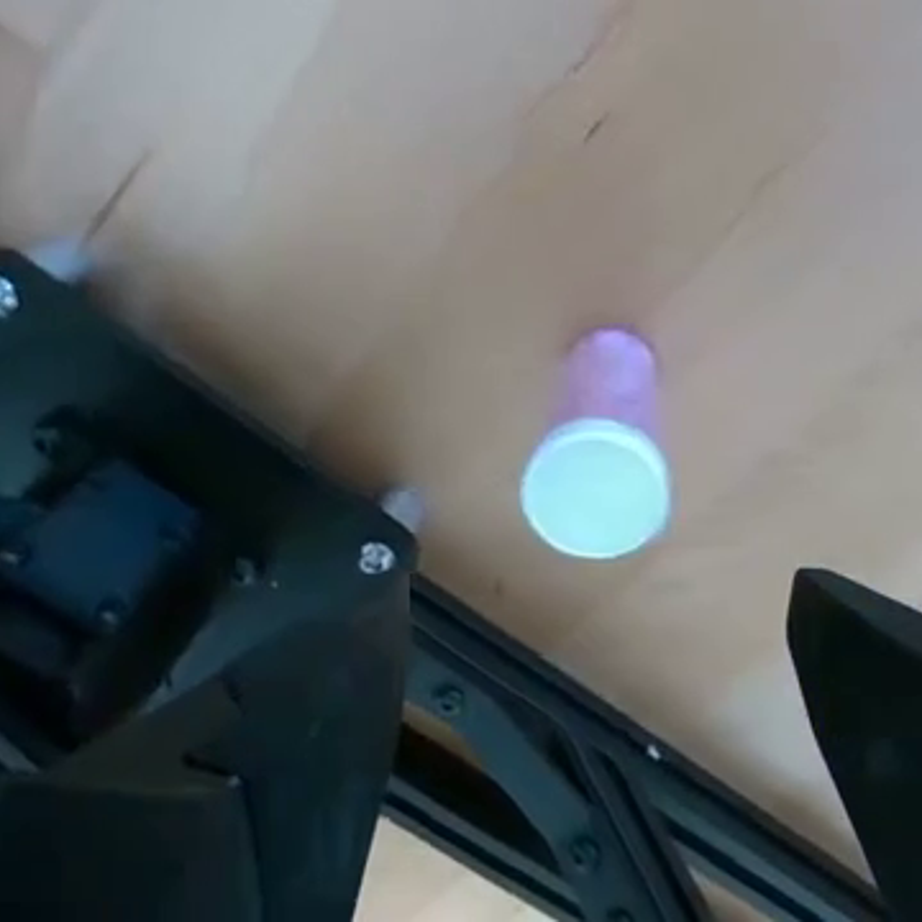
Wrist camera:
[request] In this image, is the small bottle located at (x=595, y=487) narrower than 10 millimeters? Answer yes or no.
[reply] No
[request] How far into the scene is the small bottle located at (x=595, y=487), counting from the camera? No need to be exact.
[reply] Looks like 0.15 meters.
